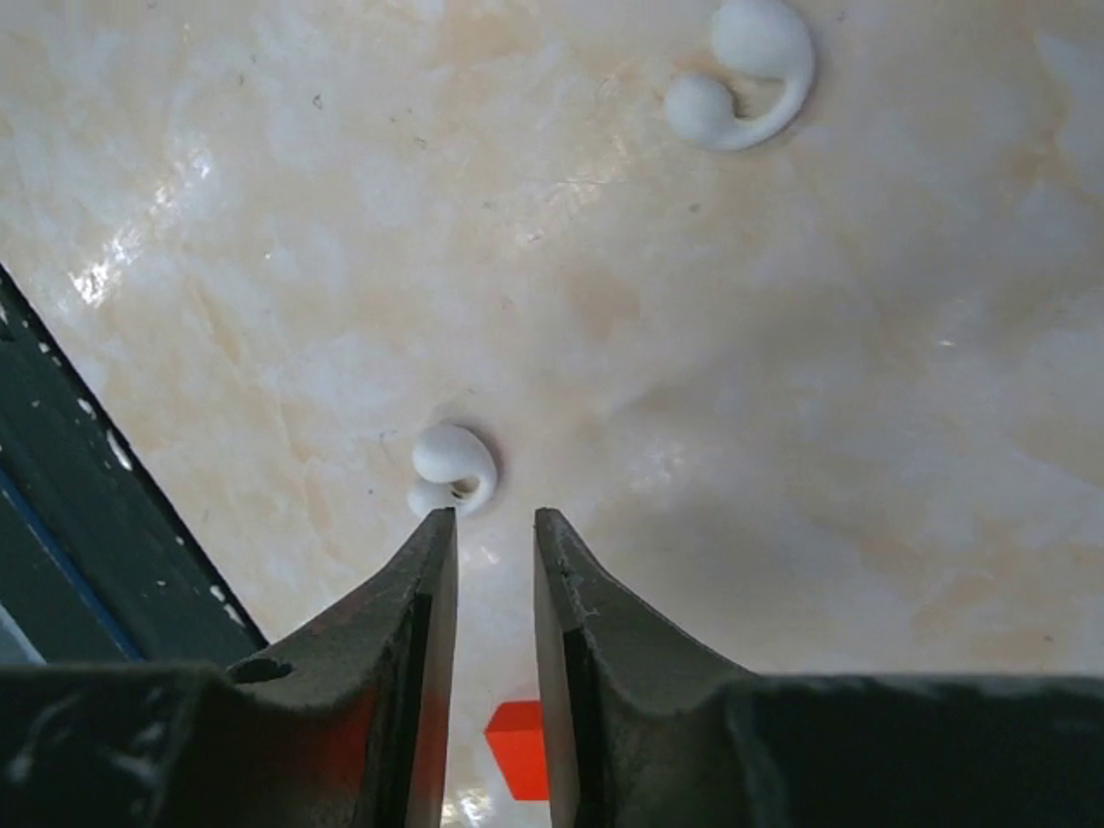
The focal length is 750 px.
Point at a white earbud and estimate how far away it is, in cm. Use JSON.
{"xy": [452, 456], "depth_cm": 19.0}
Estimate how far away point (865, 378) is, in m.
0.153
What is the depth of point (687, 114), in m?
0.139
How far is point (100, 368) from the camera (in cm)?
24.1
